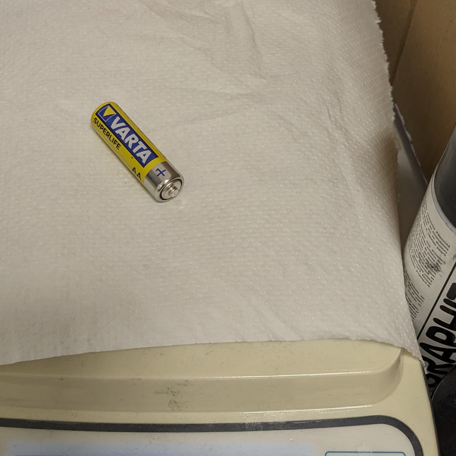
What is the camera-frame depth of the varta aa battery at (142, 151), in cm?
31.6
